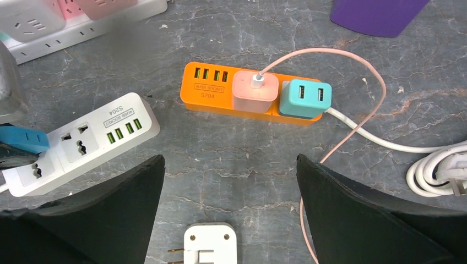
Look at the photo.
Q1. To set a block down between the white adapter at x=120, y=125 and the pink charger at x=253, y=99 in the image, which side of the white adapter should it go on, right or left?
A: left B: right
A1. B

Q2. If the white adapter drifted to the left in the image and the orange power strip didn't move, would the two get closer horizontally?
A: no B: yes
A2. A

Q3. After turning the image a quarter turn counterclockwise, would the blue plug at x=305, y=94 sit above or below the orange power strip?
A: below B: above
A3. B

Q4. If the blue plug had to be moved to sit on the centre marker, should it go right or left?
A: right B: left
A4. B

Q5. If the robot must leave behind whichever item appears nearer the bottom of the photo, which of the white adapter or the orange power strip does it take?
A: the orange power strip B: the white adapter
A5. A

